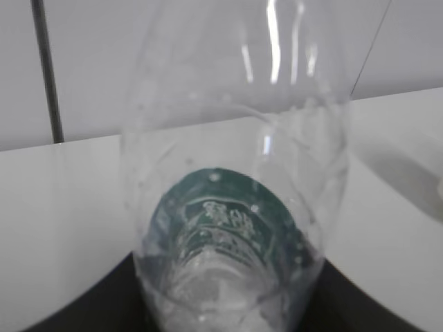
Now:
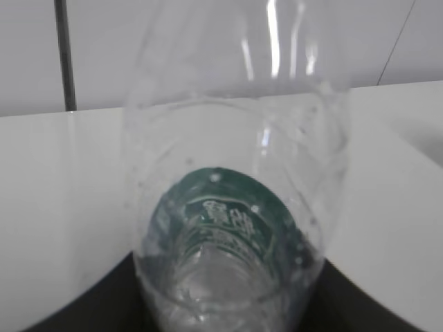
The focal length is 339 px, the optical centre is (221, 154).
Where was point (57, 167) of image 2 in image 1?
[47, 203]
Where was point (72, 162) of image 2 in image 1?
[60, 197]
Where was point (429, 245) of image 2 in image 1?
[377, 266]
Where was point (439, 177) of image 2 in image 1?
[395, 198]
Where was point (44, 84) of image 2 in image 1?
[33, 119]
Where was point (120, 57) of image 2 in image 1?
[103, 92]
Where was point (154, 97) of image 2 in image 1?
[136, 123]
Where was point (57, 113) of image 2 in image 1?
[46, 145]
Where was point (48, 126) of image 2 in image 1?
[38, 160]
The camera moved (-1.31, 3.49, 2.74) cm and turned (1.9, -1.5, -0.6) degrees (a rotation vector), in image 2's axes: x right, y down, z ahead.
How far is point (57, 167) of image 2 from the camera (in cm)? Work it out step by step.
In image 1: (47, 203)
Lens distortion: small
With the camera's turn undone = (47, 203) rotated by (-1.9, 1.5, 0.6) degrees = (57, 212)
Disparity in y = 212 - 167 = 45 px
Pixels from centre = 212 - 154 = 58 px
Depth = (focal length * move down - pixels from centre * move ahead) / disparity = (339 * 3.49 - 58 * 2.74) / 45 = (1183.11 - 158.92) / 45 = 1024.19 / 45 = 22.8 cm
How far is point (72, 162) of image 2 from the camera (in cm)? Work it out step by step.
In image 1: (60, 197)
Lens distortion: small
With the camera's turn undone = (60, 197) rotated by (-1.9, 1.5, 0.6) degrees = (70, 206)
Disparity in y = 206 - 162 = 44 px
Pixels from centre = 206 - 154 = 52 px
Depth = (focal length * move down - pixels from centre * move ahead) / disparity = (339 * 3.49 - 52 * 2.74) / 44 = (1183.11 - 142.48) / 44 = 1040.63 / 44 = 23.7 cm
